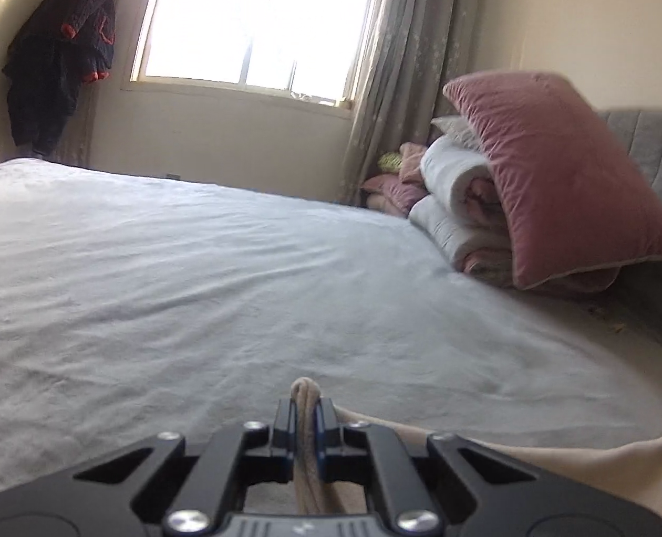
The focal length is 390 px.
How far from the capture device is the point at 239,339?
13.78 inches

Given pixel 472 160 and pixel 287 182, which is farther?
pixel 287 182

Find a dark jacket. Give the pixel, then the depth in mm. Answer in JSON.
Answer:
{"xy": [55, 60], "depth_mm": 1454}

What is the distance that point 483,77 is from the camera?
899 millimetres

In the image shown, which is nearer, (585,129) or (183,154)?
(585,129)

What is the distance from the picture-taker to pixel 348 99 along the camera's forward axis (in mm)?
2241

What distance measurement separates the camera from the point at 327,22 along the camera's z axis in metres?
2.150

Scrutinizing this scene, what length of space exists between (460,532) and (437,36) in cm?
253.6

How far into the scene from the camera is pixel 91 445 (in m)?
0.181

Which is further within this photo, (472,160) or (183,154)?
(183,154)

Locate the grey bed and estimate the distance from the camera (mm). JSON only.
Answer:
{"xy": [150, 286], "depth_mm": 409}

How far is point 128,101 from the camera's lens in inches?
77.99

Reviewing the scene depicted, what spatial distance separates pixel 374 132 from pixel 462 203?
4.558ft

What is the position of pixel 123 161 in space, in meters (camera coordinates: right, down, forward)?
(-1.228, -0.680, 2.075)

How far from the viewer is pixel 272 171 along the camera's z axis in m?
2.261

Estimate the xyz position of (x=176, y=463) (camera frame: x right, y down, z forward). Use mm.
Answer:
(-36, 45, 79)

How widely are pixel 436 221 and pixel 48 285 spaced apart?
917 millimetres

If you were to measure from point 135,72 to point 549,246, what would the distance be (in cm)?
234.3

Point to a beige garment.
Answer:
(628, 474)

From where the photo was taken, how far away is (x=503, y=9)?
5.926 ft
